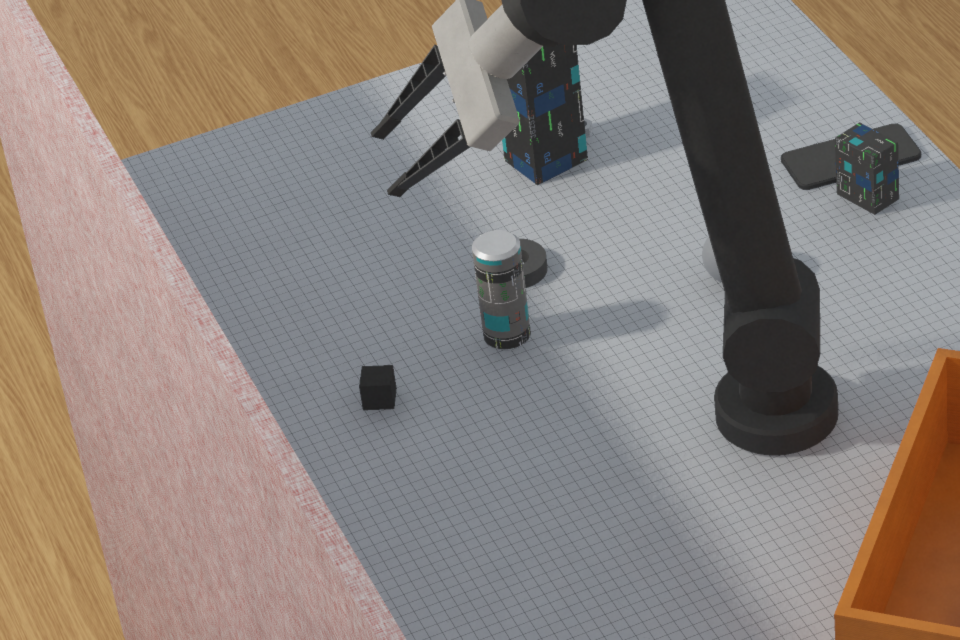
Is it more than 600 centimetres from the camera to the can at (501, 290)? Write 1 for yes and 0 for no. Answer: 0
what depth is the box at (867, 168) at
Roughly is fine. Don't use digits. Answer: Three hundred forty-five centimetres.
Is it the case that the point at (578, 123) is closer to the camera than the point at (894, 522)? Write 1 for yes and 0 for no. Answer: 0
Where along the depth axis is the cube at (377, 387), counting from the camera? Roughly is fine. Don't use digits. Answer: Three hundred twenty-eight centimetres.
Which is farther out, the point at (898, 159) or the point at (900, 537)? Answer: The point at (898, 159).
